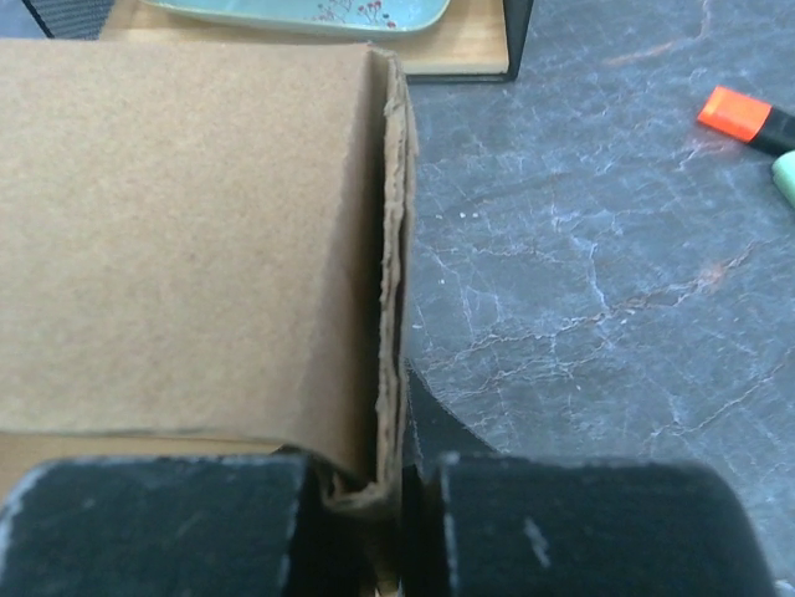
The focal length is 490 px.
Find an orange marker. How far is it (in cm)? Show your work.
Position in the image: (747, 118)
Opposite edges: (743, 140), (760, 100)
Size in pixels = sqrt((760 - 743)^2 + (140 - 100)^2) = 43 px
True size: about 2.4 cm
Depth = focal length * true size / size in pixels = 490 * 2.4 / 43 = 27.3 cm
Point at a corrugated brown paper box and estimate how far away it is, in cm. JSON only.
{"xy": [205, 199], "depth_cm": 7.1}
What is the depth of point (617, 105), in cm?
31.0
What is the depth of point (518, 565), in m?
0.029
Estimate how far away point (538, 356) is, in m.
0.236
